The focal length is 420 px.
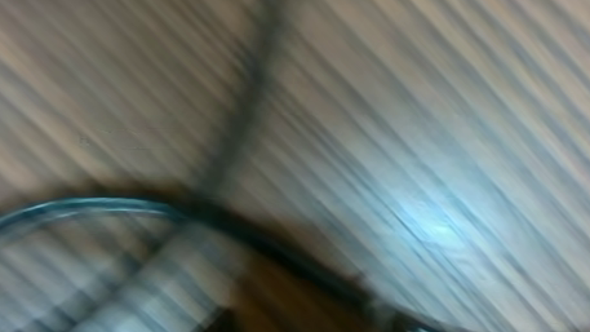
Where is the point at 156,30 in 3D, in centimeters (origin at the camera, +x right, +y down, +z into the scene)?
(-3.1, -3.0, 9.7)

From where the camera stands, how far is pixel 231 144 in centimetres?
9.8

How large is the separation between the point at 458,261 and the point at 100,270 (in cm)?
8.5

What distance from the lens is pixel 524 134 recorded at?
0.326ft

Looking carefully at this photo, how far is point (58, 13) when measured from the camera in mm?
96

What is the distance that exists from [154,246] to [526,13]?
104mm

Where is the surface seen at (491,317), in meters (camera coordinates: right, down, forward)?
(0.049, 0.038, 0.101)

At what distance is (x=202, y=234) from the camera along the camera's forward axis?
0.323ft

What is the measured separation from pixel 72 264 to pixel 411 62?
92 millimetres

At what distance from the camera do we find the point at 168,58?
97 mm

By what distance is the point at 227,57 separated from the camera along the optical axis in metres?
0.097

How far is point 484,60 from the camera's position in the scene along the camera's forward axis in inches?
3.88

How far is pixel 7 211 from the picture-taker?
0.097 meters

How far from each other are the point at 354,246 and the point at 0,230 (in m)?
0.081

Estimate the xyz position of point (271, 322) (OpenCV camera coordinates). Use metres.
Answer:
(-0.005, 0.037, 0.099)

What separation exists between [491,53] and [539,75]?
1.3cm

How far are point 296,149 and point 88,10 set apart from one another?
0.056 metres

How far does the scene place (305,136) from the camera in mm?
98
